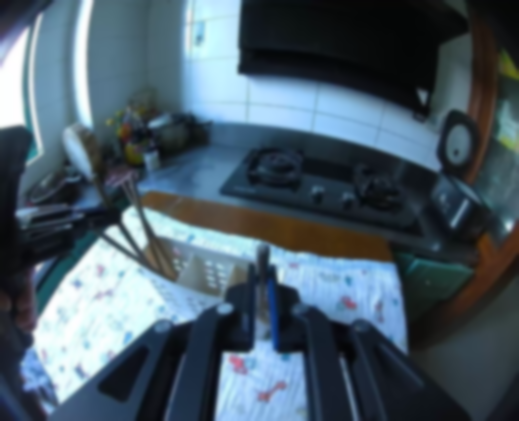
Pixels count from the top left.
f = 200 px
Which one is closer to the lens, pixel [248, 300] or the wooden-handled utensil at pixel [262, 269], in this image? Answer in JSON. {"result": "pixel [248, 300]"}
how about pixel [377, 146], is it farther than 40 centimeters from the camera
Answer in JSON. {"result": true}
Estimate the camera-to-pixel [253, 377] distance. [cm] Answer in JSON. {"result_cm": 23.6}
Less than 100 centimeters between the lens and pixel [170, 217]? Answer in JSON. {"result": true}
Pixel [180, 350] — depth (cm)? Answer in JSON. {"result_cm": 6.3}
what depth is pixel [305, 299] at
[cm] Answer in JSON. {"result_cm": 35.3}
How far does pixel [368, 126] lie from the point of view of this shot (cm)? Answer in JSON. {"result_cm": 76.9}
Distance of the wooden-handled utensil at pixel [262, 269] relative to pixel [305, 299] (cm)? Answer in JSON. {"result_cm": 28.6}
